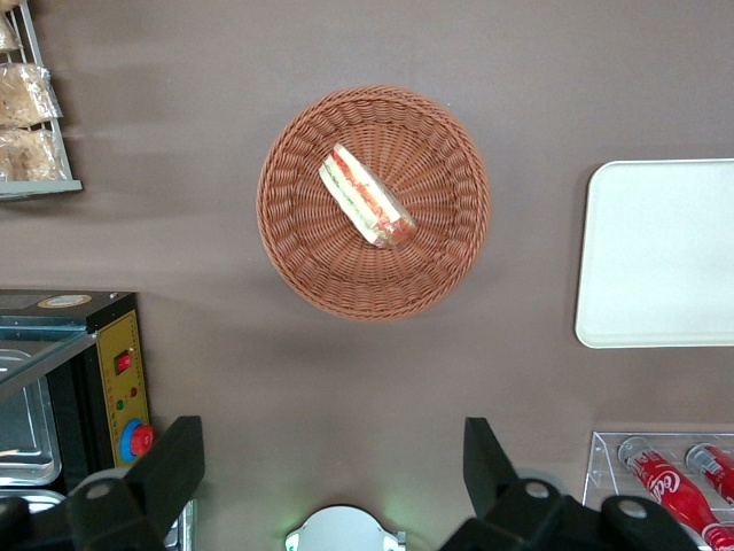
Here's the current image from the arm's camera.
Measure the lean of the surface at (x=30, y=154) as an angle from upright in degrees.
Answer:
approx. 70°
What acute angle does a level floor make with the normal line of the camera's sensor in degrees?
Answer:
approx. 76°
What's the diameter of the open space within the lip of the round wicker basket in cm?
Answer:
approx. 27.3 cm
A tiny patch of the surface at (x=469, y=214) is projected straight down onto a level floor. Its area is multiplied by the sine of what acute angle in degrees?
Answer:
approx. 32°
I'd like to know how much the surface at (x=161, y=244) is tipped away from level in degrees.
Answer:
approx. 0°
